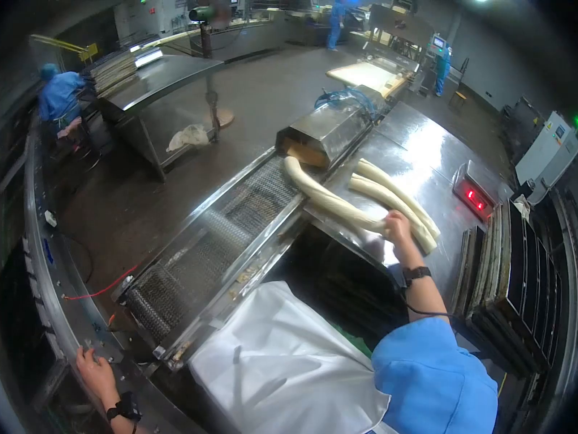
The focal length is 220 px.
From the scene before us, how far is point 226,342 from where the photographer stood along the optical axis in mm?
580

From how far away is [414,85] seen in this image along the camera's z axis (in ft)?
6.747

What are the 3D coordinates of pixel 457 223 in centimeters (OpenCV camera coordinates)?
(67.6, 1.7, 69.9)

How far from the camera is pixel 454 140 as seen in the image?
111.1 centimetres

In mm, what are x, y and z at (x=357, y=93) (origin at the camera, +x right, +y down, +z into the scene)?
(339, -598, 921)

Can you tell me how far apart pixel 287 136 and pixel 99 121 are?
2.289m

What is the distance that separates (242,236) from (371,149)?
62.9cm

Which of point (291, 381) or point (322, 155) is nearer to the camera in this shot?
point (291, 381)

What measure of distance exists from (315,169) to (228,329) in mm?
584

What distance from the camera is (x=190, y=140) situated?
5.352 feet

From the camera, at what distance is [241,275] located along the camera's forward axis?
2.271 ft

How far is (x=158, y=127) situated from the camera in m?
1.684

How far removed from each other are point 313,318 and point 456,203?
78.1cm

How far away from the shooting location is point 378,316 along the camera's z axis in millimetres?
643

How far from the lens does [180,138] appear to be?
5.347 ft

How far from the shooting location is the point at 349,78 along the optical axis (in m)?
1.246

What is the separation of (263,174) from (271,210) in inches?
6.18

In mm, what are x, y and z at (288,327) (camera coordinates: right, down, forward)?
(0, 293, 541)

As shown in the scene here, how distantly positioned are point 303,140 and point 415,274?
1.719 feet
